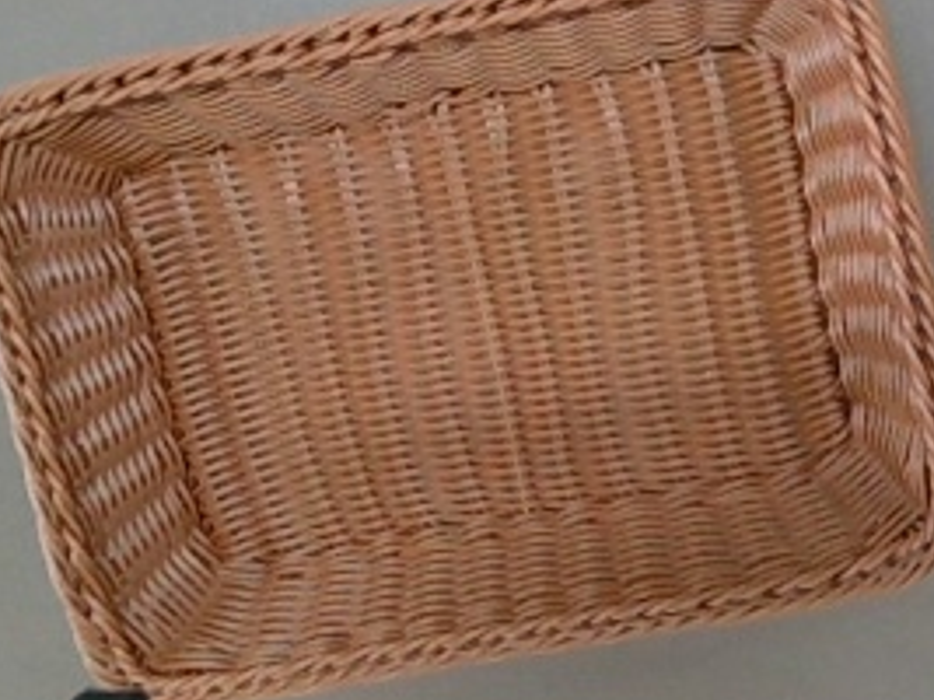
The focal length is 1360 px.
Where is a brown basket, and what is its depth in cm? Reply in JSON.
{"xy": [494, 323], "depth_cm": 54.7}
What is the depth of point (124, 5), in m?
0.545
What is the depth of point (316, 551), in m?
0.560
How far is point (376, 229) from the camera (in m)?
0.545
